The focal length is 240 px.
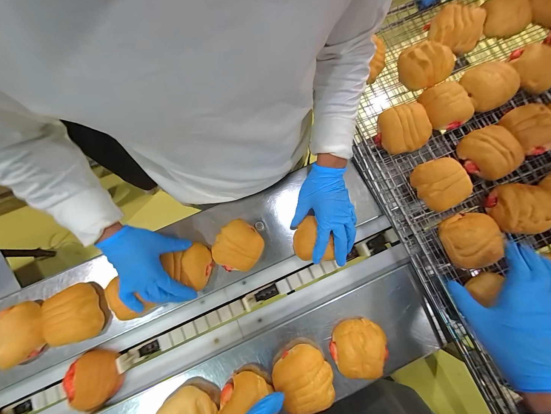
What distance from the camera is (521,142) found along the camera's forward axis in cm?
44.3

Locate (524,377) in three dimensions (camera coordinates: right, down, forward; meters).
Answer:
(0.282, 0.193, 0.275)

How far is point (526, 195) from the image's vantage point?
41.5 cm

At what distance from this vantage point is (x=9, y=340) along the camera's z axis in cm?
41.3

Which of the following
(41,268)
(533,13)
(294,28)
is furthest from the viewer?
(41,268)

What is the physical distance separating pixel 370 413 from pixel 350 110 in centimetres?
52.6

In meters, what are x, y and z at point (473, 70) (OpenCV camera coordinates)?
(0.408, -0.280, 0.497)

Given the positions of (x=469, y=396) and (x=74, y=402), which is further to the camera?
(x=469, y=396)

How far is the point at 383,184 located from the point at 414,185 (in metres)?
0.056

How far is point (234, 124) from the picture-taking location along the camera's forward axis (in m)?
0.271

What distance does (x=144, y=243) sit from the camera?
395 mm

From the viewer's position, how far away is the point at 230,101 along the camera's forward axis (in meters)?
0.236

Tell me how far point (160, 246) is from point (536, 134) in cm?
70.1

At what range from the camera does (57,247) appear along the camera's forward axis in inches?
55.51

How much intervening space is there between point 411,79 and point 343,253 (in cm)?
37.3

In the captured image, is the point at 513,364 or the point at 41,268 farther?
the point at 41,268

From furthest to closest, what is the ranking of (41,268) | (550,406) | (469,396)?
1. (41,268)
2. (469,396)
3. (550,406)

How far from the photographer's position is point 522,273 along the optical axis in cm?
33.1

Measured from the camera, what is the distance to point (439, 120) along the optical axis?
1.477ft

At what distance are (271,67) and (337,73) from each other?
0.658 feet

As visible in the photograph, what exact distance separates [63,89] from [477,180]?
0.623 meters

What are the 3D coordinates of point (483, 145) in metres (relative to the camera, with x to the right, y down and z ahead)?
(0.375, -0.110, 0.436)

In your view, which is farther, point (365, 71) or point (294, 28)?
point (365, 71)
